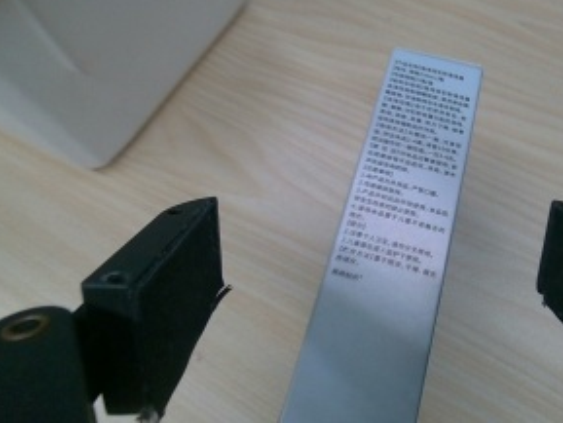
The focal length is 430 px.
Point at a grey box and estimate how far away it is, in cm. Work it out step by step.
Pixel: (400, 209)
Edges: (338, 232), (447, 263)
Span in the image = √((447 − 338)² + (263 − 232)²) = 113 px
True span ≈ 3.4 cm
Depth = focal length × true span ÷ span in the image = 430 × 3.4 ÷ 113 = 12.9 cm
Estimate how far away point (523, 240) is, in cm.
22.0
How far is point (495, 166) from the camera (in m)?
0.24
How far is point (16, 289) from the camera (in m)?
0.21
